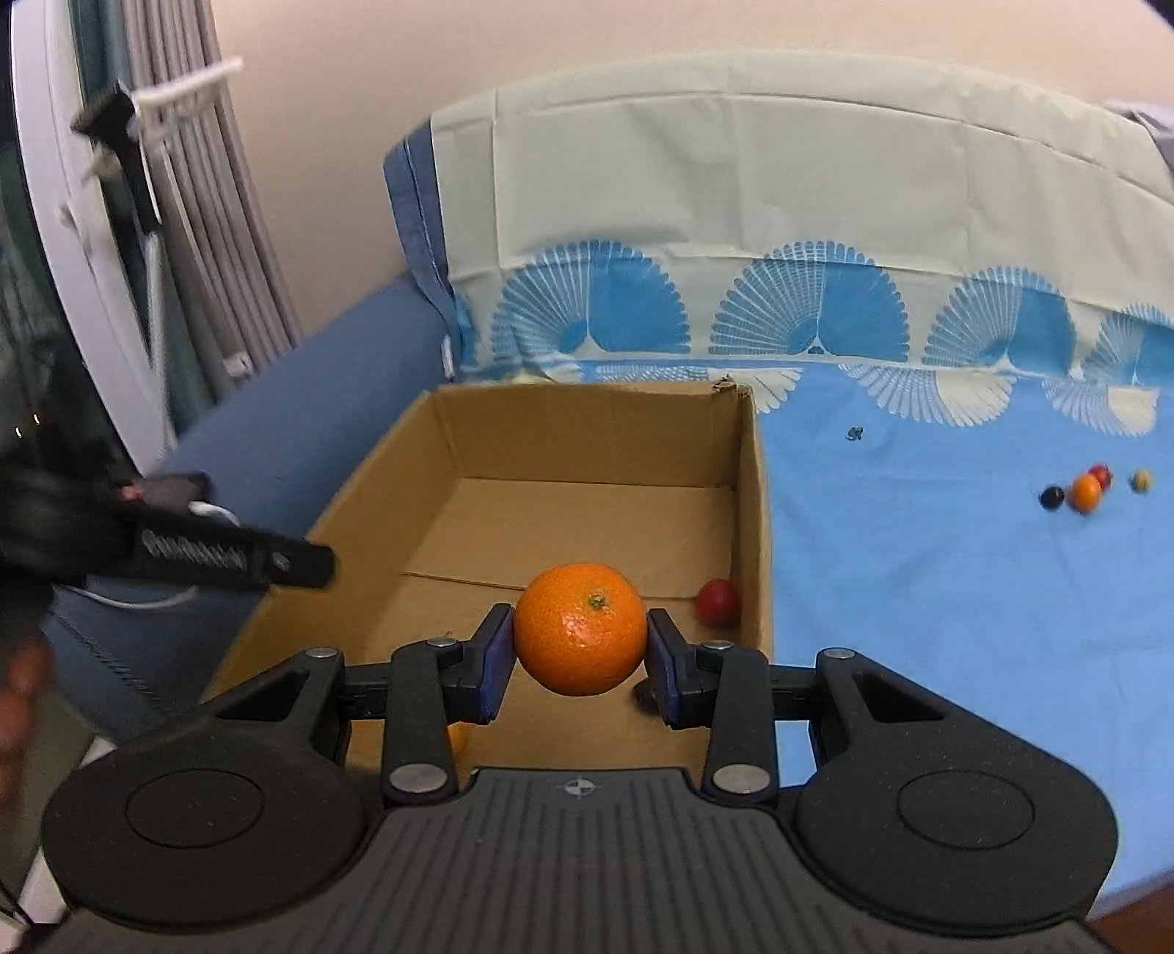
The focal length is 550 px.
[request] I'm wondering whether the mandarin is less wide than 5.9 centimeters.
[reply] yes
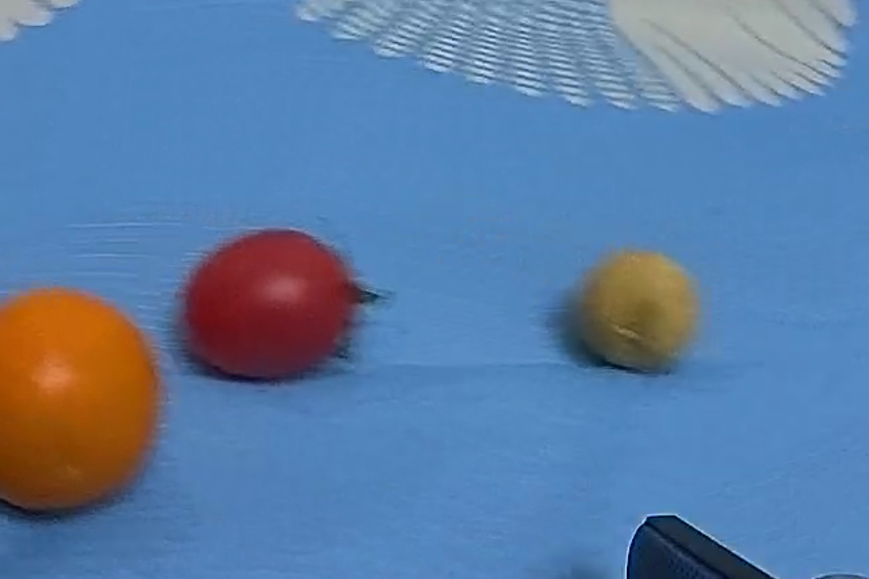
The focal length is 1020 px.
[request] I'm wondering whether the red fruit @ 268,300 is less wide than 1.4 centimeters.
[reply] no
